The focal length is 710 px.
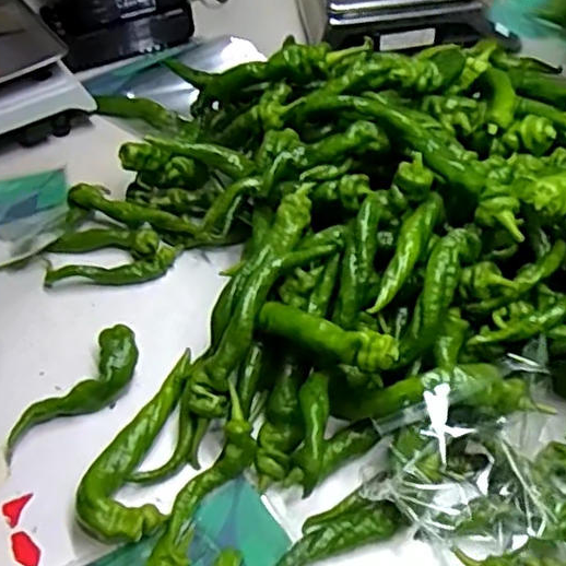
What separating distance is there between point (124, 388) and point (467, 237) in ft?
1.240

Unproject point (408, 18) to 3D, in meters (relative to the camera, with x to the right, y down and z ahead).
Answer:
(0.191, -0.405, 1.115)

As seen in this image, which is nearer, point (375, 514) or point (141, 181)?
point (375, 514)

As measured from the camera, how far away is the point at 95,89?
1130mm

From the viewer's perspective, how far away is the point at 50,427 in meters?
0.724

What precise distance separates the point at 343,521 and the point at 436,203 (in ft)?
1.007

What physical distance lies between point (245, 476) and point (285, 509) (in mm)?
49

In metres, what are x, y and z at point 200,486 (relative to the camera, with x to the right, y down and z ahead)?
(-0.078, 0.192, 0.662)

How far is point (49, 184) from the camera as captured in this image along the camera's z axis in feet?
3.351

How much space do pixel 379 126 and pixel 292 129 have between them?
0.123 metres

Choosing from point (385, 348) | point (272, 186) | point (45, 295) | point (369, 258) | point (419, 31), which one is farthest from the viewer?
point (419, 31)

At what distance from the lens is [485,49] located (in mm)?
974

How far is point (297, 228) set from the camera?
71.0 cm

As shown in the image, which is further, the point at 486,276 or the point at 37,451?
the point at 37,451

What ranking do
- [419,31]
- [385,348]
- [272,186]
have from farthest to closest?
[419,31] > [272,186] > [385,348]

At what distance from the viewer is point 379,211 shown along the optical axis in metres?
0.683

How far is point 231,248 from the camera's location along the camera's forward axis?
896 millimetres

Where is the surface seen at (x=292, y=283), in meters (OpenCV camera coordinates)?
(0.009, 0.001, 0.719)

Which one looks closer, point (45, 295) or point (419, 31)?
point (45, 295)

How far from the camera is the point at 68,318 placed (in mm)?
833

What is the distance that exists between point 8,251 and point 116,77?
401mm

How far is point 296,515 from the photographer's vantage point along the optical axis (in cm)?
65.8

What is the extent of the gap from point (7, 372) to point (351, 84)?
0.514m
